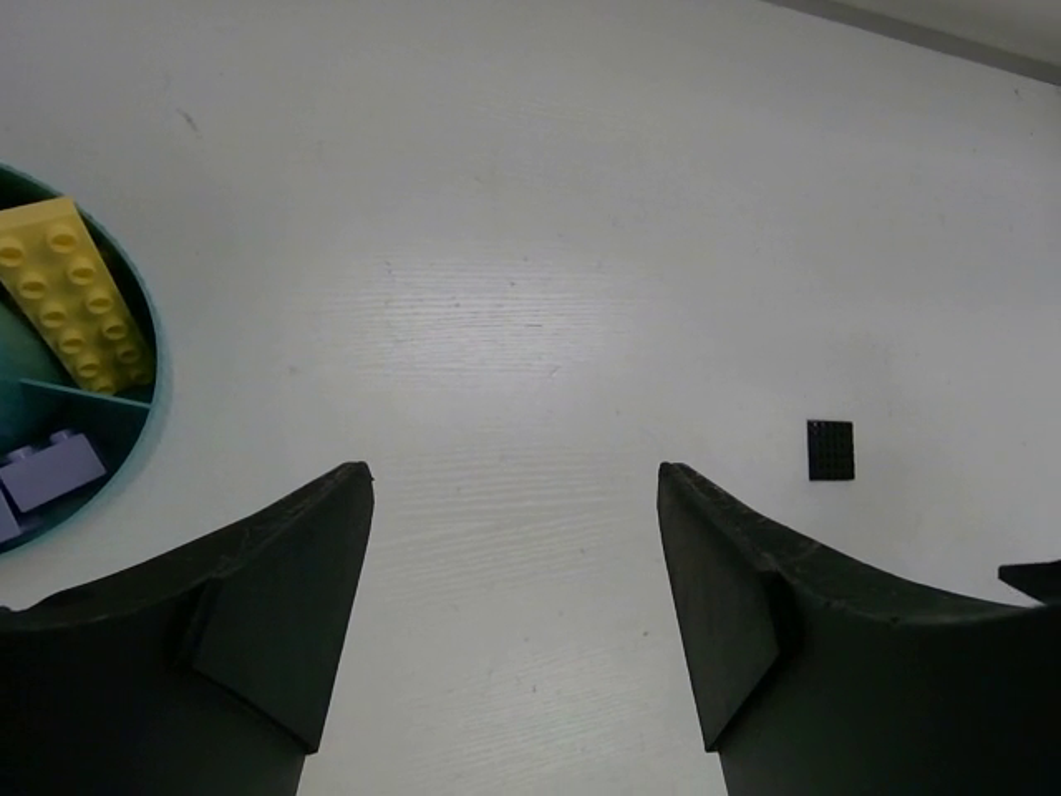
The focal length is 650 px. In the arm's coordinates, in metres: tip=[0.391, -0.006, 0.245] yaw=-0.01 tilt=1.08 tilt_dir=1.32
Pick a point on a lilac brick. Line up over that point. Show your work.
Lilac brick: pixel (50, 470)
Where the gripper would land: (352, 491)
Gap right in the picture ≈ -0.126 m
Gap up in the picture ≈ 0.007 m
Picture right, in the arm's axes = (cos(yaw), sin(yaw)) = (cos(-0.01), sin(-0.01)) = (1.000, -0.010)
Picture up, in the arm's axes = (-sin(yaw), cos(yaw)) = (0.010, 1.000)
Move = gap right × picture right + gap up × picture up = -0.126 × (1.000, -0.010) + 0.007 × (0.010, 1.000) = (-0.126, 0.008) m
New position = tip + move = (0.391, -0.006) + (-0.126, 0.008) = (0.265, 0.002) m
Length of the move = √((-0.126)² + 0.008²) = 0.126 m
Lined up before the move (within 0.02 m)? 0.126 ≥ 0.02, so no
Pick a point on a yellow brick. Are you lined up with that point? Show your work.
Yellow brick: pixel (75, 296)
Where the gripper would land: (352, 491)
Gap right in the picture ≈ -0.119 m
Gap up in the picture ≈ 0.072 m
Picture right, in the arm's axes = (cos(yaw), sin(yaw)) = (cos(-0.01), sin(-0.01)) = (1.000, -0.010)
Picture up, in the arm's axes = (-sin(yaw), cos(yaw)) = (0.010, 1.000)
Move = gap right × picture right + gap up × picture up = -0.119 × (1.000, -0.010) + 0.072 × (0.010, 1.000) = (-0.118, 0.073) m
New position = tip + move = (0.391, -0.006) + (-0.118, 0.073) = (0.273, 0.067) m
Length of the move = √((-0.118)² + 0.073²) = 0.139 m
Lined up (within 0.02 m)? 0.139 ≥ 0.02, so no
